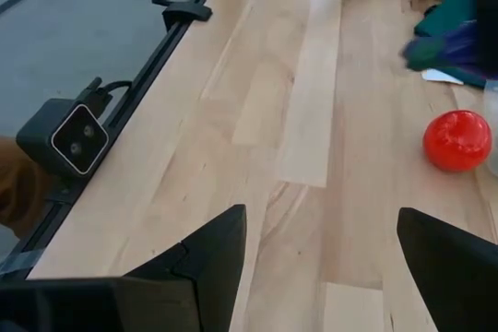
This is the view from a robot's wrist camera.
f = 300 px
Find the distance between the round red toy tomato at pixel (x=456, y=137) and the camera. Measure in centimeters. 25.2 centimeters
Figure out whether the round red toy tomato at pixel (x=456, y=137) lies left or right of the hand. right
